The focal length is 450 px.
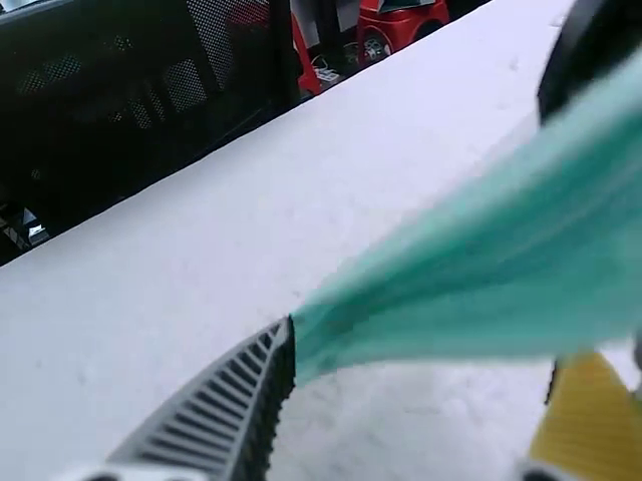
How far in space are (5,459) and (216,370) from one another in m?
0.290

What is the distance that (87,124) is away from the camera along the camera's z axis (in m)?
0.550

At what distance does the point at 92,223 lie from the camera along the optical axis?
1.577 feet

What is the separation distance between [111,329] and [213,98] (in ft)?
1.227

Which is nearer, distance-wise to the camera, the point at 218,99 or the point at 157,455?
the point at 157,455

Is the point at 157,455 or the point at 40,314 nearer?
the point at 157,455

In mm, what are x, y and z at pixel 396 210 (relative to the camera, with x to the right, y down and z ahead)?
(66, -26, 391)

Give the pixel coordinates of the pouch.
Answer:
(480,292)

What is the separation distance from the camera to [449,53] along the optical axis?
0.578 m

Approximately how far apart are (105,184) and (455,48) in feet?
1.632

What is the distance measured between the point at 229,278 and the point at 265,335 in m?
0.260

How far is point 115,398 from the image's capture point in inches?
12.39

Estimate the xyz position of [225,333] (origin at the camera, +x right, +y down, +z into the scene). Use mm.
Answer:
(-70, 68, 335)

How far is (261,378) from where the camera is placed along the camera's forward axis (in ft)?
0.341

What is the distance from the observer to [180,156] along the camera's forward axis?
64.7 cm

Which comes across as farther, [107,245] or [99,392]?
[107,245]

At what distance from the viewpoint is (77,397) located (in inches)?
12.70

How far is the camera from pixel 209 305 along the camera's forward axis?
1.177 ft
